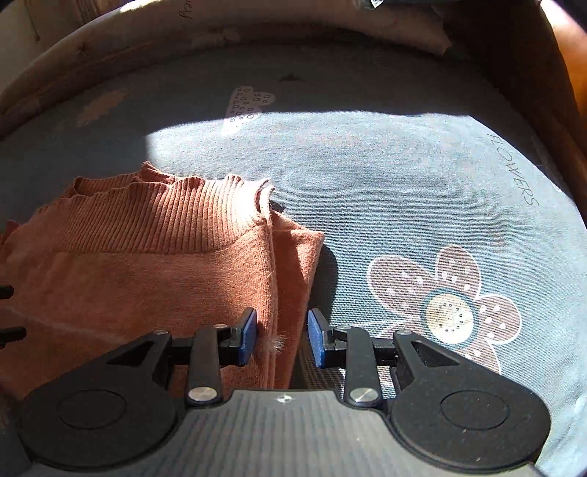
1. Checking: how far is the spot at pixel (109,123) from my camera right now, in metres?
roughly 0.396 m
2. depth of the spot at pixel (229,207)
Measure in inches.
roughly 9.2 in
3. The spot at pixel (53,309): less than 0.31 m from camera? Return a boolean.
true
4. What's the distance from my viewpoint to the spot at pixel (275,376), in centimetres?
roughly 14.7 cm
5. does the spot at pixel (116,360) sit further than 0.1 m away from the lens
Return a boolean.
false
